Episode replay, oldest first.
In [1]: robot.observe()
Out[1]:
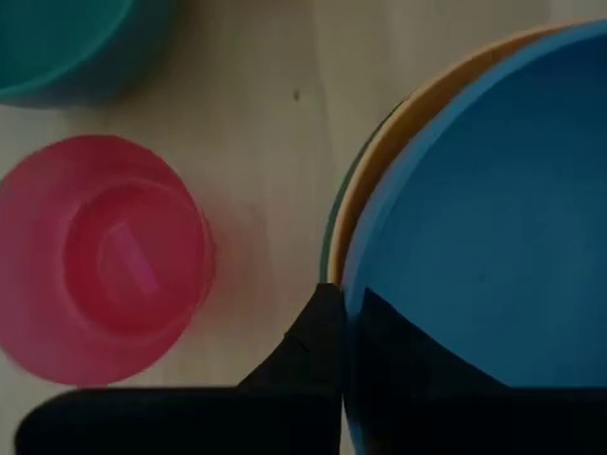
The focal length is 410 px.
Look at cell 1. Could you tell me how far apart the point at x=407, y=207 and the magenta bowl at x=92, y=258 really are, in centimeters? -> 19.6cm
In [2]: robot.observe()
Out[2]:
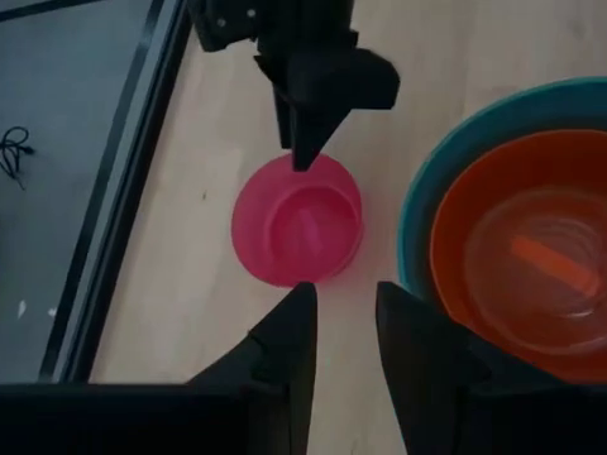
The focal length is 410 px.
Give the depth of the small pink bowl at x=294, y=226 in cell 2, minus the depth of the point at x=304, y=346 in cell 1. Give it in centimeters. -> 31.9cm
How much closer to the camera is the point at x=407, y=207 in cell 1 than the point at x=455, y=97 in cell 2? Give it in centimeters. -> 24.4cm
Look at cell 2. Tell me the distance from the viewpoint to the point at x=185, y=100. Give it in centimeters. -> 49.6cm
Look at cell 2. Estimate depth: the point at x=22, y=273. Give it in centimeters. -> 165.2cm
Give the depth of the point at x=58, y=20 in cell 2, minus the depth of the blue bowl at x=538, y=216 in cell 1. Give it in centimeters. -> 195.9cm
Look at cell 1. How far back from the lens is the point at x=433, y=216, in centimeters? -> 12.3cm
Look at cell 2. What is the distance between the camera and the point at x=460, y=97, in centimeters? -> 36.1cm
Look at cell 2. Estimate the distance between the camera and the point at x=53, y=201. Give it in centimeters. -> 170.4cm
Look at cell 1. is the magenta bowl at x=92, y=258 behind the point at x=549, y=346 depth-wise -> yep
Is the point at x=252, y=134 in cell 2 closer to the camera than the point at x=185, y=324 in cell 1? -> nope
